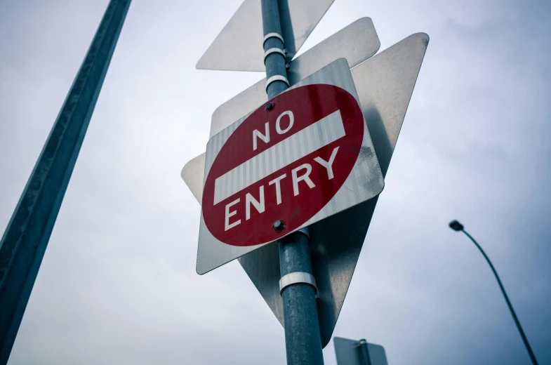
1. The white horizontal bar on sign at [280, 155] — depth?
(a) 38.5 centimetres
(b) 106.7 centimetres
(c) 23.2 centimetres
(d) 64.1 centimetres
b
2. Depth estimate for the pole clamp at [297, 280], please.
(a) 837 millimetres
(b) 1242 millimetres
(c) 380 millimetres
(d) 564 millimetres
a
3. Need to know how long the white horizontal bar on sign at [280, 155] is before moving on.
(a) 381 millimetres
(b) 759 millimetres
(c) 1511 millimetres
a
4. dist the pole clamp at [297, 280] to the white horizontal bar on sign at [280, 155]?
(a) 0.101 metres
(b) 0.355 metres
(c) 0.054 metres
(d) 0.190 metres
b
